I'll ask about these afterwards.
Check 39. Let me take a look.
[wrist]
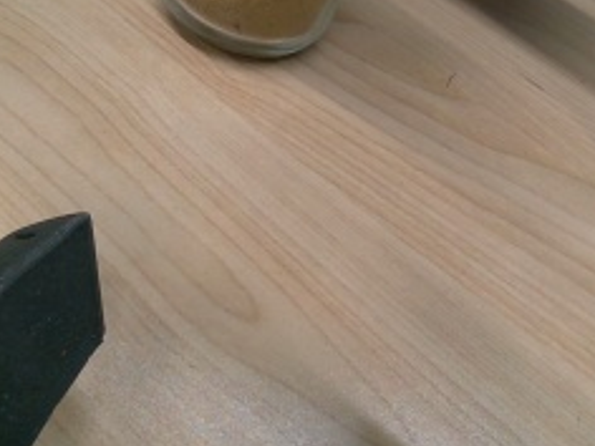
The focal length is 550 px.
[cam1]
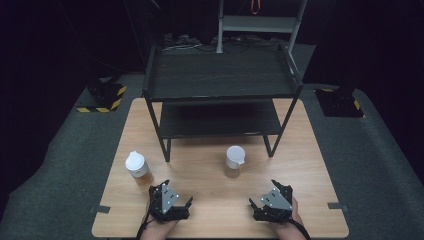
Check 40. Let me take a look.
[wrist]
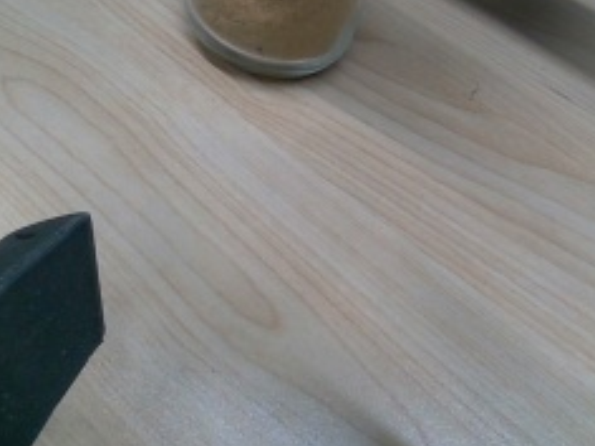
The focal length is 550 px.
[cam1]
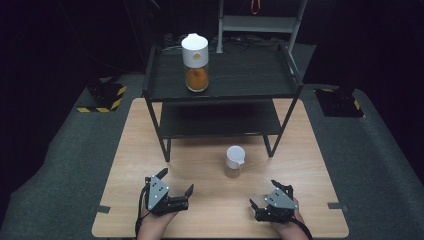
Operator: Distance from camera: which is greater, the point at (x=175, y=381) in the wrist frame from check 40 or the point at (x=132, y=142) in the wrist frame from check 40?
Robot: The point at (x=132, y=142) in the wrist frame from check 40 lies farther out.
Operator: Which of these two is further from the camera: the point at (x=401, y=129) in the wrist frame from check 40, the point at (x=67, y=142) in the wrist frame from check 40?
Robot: The point at (x=401, y=129) in the wrist frame from check 40 is further away.
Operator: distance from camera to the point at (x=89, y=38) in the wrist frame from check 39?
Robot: I'd say 10.8 cm.
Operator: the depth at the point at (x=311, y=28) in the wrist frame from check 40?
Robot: Looks like 11.4 cm.
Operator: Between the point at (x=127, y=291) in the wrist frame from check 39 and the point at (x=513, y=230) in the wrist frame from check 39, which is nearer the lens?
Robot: Looks like the point at (x=127, y=291) in the wrist frame from check 39.
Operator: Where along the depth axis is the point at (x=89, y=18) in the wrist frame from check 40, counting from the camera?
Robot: About 12.3 cm.
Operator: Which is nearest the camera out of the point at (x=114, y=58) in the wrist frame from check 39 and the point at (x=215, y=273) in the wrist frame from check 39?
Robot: the point at (x=215, y=273) in the wrist frame from check 39
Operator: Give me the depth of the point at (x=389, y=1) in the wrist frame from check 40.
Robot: About 16.4 cm from the camera.
